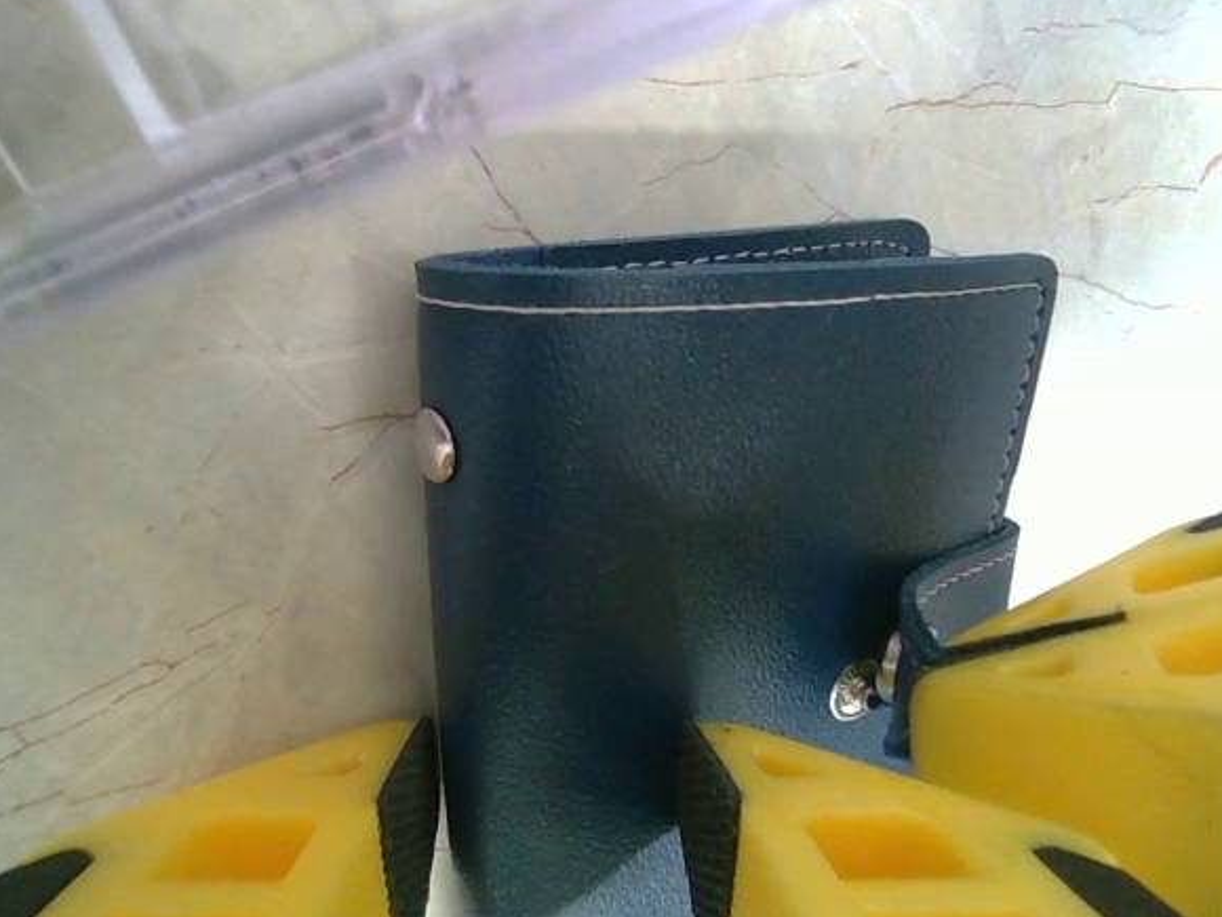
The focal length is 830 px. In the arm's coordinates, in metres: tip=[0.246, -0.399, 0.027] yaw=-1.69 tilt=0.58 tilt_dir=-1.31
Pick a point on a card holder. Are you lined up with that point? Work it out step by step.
Card holder: pixel (734, 492)
Going straight down, the gripper lands at: (559, 764)
Error right in the picture ~ 0.013 m
Error up in the picture ~ 0.033 m
Picture right, in the arm's axes = (cos(yaw), sin(yaw)) = (cos(-1.69), sin(-1.69)) = (-0.119, -0.993)
Picture up, in the arm's axes = (-sin(yaw), cos(yaw)) = (0.993, -0.119)
Move = error right * picture right + error up * picture up = 0.013 * (-0.119, -0.993) + 0.033 * (0.993, -0.119) = (0.031, -0.017) m
New position = tip + move = (0.246, -0.399) + (0.031, -0.017) = (0.277, -0.416) m
Distance to move = sqrt(0.031**2 + (-0.017)**2) = 0.035 m
Lined up (within 0.02 m)? 0.035 >= 0.02, so no
